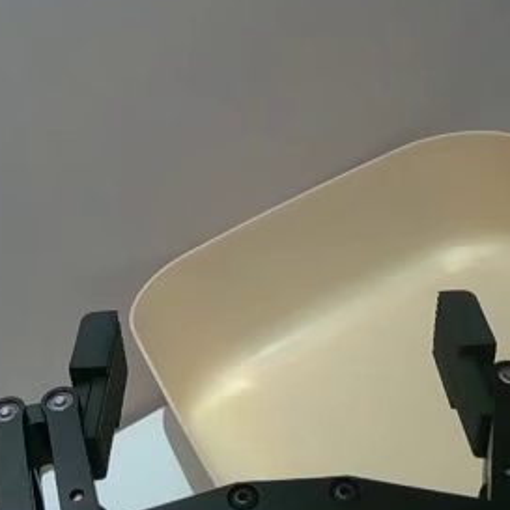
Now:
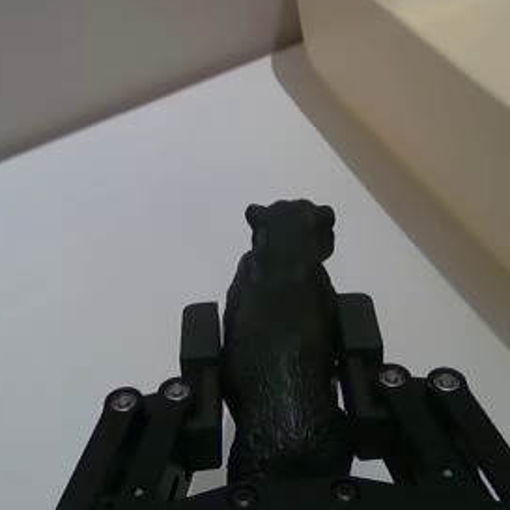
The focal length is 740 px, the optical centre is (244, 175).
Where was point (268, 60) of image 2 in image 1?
[160, 414]
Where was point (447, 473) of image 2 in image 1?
on the gripper
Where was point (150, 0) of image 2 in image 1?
[44, 388]
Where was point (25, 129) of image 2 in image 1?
out of view
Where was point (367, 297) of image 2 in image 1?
out of view
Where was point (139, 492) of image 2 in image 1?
on the gripper
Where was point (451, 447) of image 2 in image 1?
on the gripper
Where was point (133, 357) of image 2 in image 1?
out of view
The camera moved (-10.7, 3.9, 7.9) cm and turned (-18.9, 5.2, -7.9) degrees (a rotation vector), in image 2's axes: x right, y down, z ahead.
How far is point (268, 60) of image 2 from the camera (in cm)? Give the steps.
Match in image 1: (160, 414)
Lens distortion: small
Without the rotation = (160, 414) rotated by (18.9, -5.2, 7.9) degrees = (82, 147)
Parallax in x = 82 − 268 = -186 px
Pixels from centre = 82 − 244 = -162 px
Depth = (focal length × move right − pixels from centre × move ahead) ÷ parallax = (740 × (-10.7) − (-162) × 7.9) ÷ (-186) = (-7918 − (-1279.8)) ÷ (-186) = -6638.2 ÷ (-186) = 35.7 cm
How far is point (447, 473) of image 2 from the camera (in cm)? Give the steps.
Match in image 1: it moves with the camera, so can't triangulate
Estimated depth ≈ 13.1 cm
